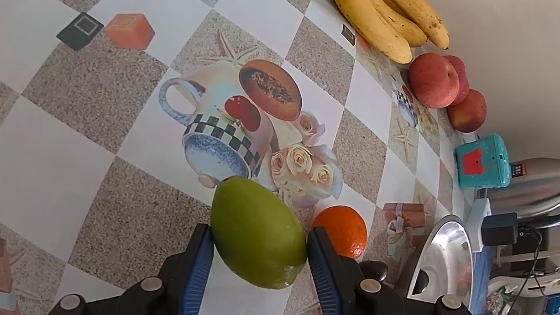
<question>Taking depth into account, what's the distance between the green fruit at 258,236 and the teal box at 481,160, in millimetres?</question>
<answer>418 millimetres.</answer>
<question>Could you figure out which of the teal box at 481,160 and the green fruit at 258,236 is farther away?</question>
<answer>The teal box.</answer>
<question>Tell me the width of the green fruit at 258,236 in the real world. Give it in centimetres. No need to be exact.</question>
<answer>5 centimetres.</answer>
